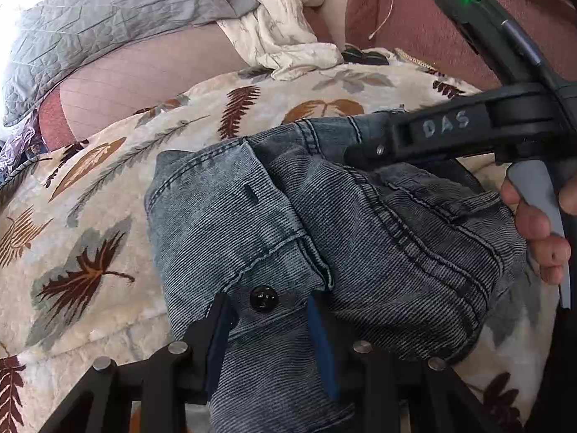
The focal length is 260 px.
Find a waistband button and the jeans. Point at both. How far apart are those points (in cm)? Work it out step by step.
Waistband button: pixel (263, 298), depth ~ 11.0 cm
Jeans: pixel (310, 239), depth ~ 11.1 cm
Gap across the image ~ 3.3 cm
Depth gap = 11.1 - 11.0 = 0.1 cm
Straight-line distance = sqrt(gap across the image**2 + depth gap**2) = sqrt(3.3**2 + 0.1**2) = 3.3 cm
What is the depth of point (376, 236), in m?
0.105
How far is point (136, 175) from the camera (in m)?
0.288
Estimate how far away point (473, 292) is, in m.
0.079
